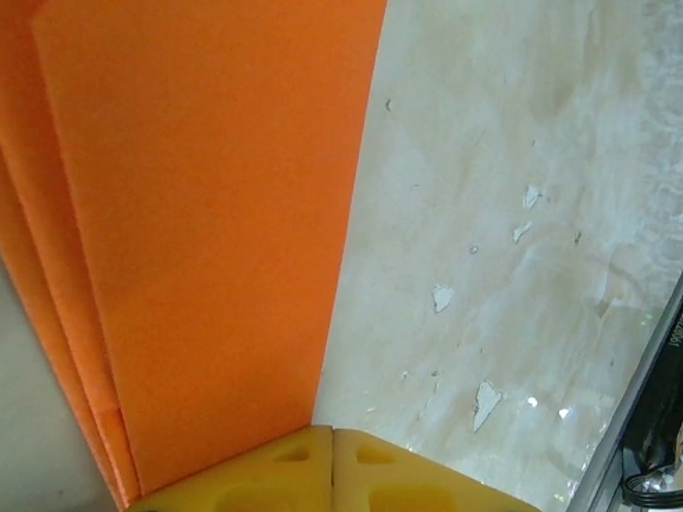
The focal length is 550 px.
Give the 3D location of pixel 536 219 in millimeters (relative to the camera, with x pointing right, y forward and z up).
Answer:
(54, 154, 10)

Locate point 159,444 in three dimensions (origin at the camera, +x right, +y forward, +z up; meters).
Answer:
(-0.023, 0.068, -0.024)

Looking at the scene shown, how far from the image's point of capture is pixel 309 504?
6.7cm

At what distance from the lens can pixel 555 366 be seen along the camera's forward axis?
0.185 m

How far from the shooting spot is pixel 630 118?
0.207 metres

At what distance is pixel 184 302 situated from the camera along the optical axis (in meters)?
0.066

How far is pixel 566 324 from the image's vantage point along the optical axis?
188 millimetres

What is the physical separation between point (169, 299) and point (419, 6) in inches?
2.81

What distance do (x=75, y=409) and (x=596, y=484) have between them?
25.8 cm

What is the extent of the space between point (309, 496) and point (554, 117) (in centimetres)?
12.6

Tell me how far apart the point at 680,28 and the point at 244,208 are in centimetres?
25.6

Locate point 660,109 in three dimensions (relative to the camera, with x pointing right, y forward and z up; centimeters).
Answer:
(13.6, 23.5, 6.3)

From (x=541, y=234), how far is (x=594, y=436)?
12.6 cm

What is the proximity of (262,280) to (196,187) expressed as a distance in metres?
0.017

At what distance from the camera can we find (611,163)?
198 mm

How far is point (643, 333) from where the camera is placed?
0.278 metres

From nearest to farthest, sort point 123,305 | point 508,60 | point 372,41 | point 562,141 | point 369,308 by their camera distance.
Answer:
point 123,305 < point 372,41 < point 369,308 < point 508,60 < point 562,141

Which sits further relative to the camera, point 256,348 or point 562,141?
point 562,141

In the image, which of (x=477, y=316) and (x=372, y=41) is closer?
(x=372, y=41)

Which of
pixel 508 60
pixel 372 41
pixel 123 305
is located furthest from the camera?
pixel 508 60

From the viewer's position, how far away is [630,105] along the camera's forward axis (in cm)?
20.4

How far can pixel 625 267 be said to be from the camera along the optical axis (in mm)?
232

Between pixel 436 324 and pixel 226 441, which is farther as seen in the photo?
pixel 436 324
